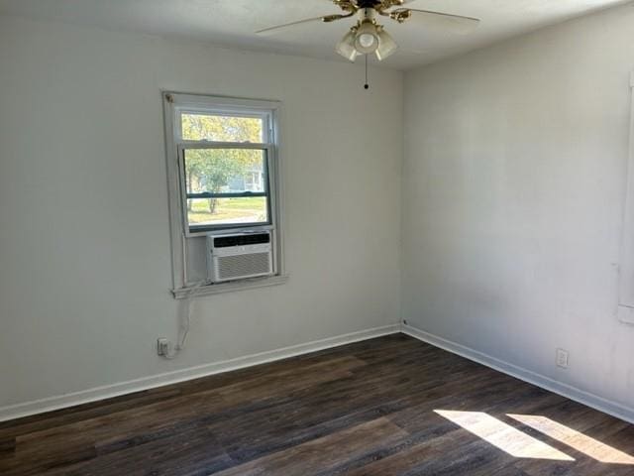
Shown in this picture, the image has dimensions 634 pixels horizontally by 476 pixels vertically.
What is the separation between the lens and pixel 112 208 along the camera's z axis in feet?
10.3

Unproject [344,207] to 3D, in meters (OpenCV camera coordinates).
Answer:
(0.24, -0.27, 4.11)

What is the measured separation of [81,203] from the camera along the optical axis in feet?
10.0

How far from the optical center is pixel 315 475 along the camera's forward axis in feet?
7.67

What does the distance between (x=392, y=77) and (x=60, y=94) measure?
270 centimetres

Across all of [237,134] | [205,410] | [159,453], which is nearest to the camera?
[159,453]

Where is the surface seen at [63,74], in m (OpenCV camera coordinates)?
(-1.59, -1.03, 2.95)

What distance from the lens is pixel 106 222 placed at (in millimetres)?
3139

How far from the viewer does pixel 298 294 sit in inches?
156

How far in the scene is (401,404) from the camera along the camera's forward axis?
3.07 metres

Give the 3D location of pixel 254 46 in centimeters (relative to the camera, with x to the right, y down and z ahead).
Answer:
(-46, -141, 343)

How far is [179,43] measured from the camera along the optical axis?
3.27 meters

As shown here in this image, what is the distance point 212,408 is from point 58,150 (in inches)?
75.7

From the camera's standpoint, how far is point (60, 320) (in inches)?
120

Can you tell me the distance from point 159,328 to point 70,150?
1.36m

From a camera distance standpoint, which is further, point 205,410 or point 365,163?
point 365,163

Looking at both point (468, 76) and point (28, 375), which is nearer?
point (28, 375)

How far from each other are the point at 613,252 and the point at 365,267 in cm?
201

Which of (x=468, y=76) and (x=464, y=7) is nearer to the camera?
(x=464, y=7)

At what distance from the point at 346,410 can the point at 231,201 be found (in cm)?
173

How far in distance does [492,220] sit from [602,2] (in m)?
1.54

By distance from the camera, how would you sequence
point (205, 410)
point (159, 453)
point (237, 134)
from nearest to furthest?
1. point (159, 453)
2. point (205, 410)
3. point (237, 134)

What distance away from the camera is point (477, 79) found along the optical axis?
361cm
